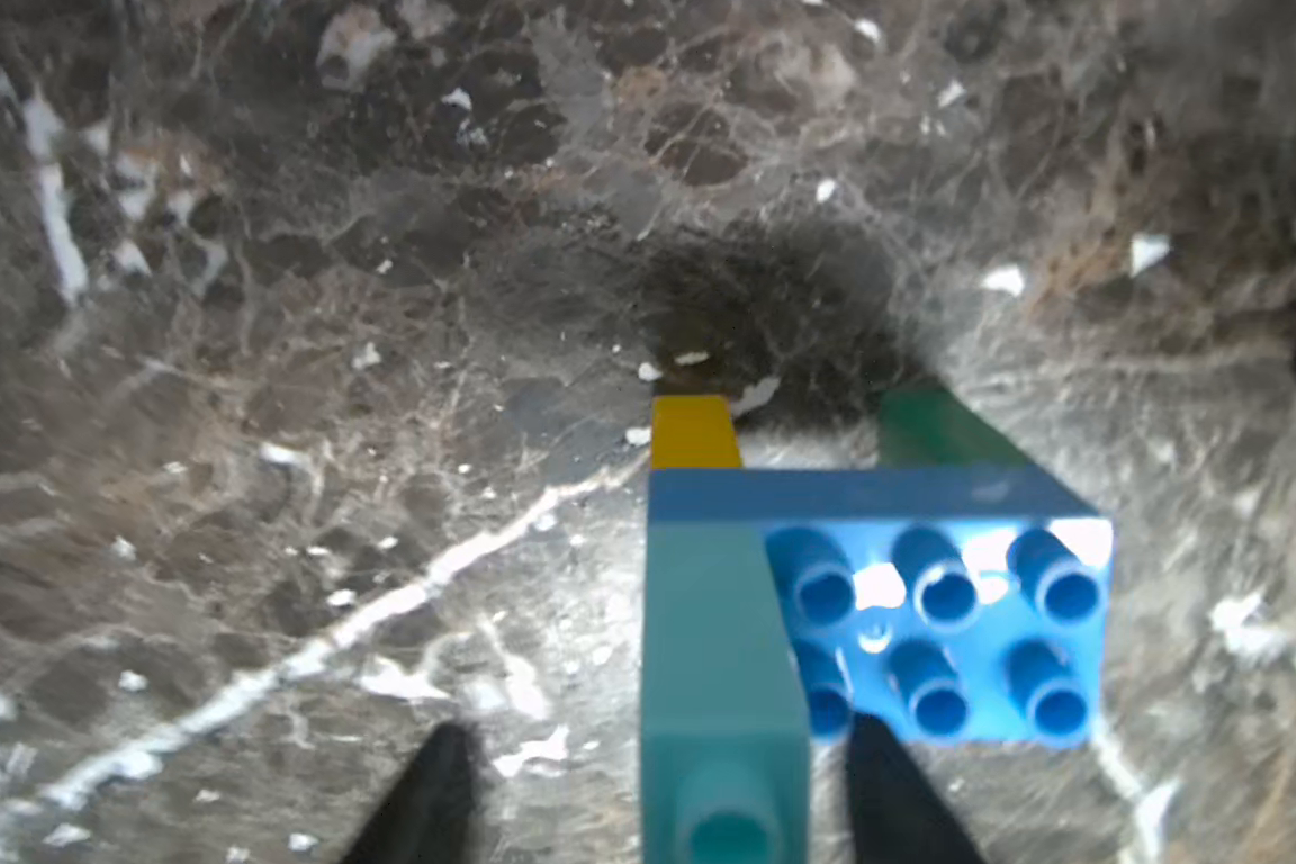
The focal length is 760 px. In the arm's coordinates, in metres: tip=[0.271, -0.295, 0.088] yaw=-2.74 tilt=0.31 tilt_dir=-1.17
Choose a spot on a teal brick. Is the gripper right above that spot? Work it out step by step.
Teal brick: at (719, 718)
Going straight down, the gripper lands at: (648, 749)
Error right in the picture ≈ 0.007 m
Error up in the picture ≈ 0.022 m
Picture right, in the arm's axes = (cos(yaw), sin(yaw)) = (cos(-2.74), sin(-2.74)) = (-0.920, -0.391)
Picture up, in the arm's axes = (-sin(yaw), cos(yaw)) = (0.391, -0.920)
Move = error right × picture right + error up × picture up = 0.007 × (-0.920, -0.391) + 0.022 × (0.391, -0.920) = (0.002, -0.023) m
Goal = tip + move = (0.271, -0.295) + (0.002, -0.023) = (0.273, -0.318) m
Length of the move = √(0.002² + (-0.023)²) = 0.023 m
Lined up (within 0.02 m)? 0.023 ≥ 0.02, so no
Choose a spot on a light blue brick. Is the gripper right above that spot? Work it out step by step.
Light blue brick: at (942, 626)
Going straight down, the gripper lands at: (648, 749)
Error right in the picture ≈ 0.040 m
Error up in the picture ≈ 0.011 m
Picture right, in the arm's axes = (cos(yaw), sin(yaw)) = (cos(-2.74), sin(-2.74)) = (-0.920, -0.391)
Picture up, in the arm's axes = (-sin(yaw), cos(yaw)) = (0.391, -0.920)
Move = error right × picture right + error up × picture up = 0.040 × (-0.920, -0.391) + 0.011 × (0.391, -0.920) = (-0.032, -0.026) m
Goal = tip + move = (0.271, -0.295) + (-0.032, -0.026) = (0.239, -0.321) m
Length of the move = √((-0.032)² + (-0.026)²) = 0.041 m
Lined up (within 0.02 m)? 0.041 ≥ 0.02, so no
